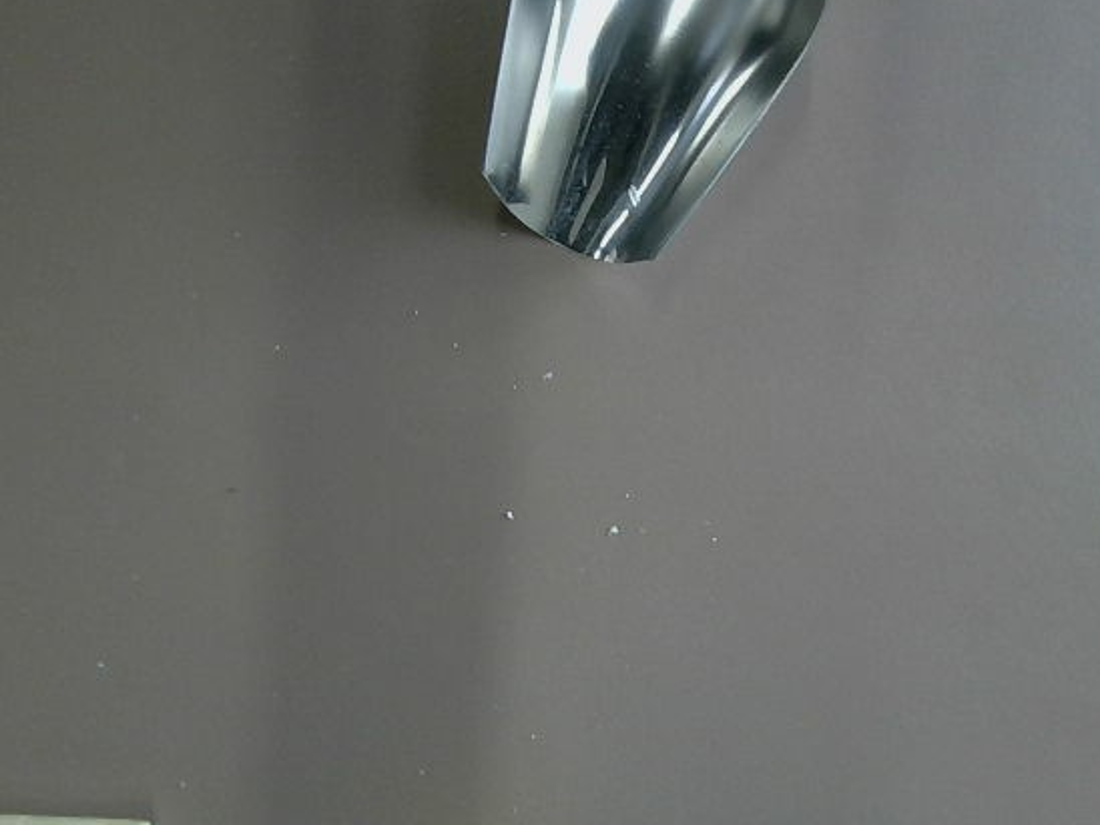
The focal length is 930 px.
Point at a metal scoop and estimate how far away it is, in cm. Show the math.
Location: (655, 65)
Edge pixels: (506, 22), (788, 78)
Apparent size = sqrt((788 - 506)**2 + (78 - 22)**2) = 288 px
Physical size ~ 9.2 cm
Depth = focal length * physical size / apparent size = 930 * 9.2 / 288 = 29.7 cm
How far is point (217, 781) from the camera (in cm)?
36.4
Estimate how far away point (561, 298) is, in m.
0.342
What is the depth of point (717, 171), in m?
0.313
